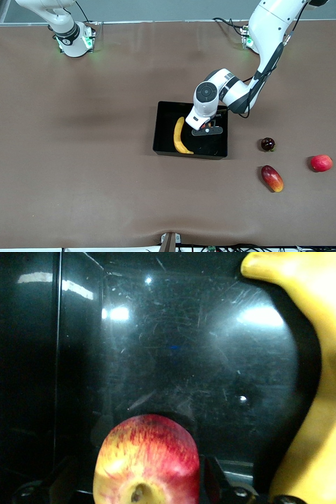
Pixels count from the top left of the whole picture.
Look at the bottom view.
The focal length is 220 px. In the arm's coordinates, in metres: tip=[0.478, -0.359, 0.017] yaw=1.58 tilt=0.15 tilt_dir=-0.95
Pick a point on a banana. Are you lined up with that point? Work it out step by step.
Banana: pixel (326, 417)
Where the gripper would land: (142, 474)
Offset right in the picture ≈ 0.116 m
Offset up in the picture ≈ 0.049 m
Picture right, in the arm's axes = (cos(yaw), sin(yaw)) = (cos(1.58), sin(1.58)) = (-0.009, 1.000)
Picture up, in the arm's axes = (-sin(yaw), cos(yaw)) = (-1.000, -0.009)
Move = offset right · picture right + offset up · picture up = 0.116 · (-0.009, 1.000) + 0.049 · (-1.000, -0.009) = (-0.050, 0.116) m
Target = tip + move = (0.478, -0.359) + (-0.050, 0.116) = (0.428, -0.243) m
Length of the move = √((-0.050)² + 0.116²) = 0.126 m
Lined up (within 0.02 m)? 0.126 ≥ 0.02, so no
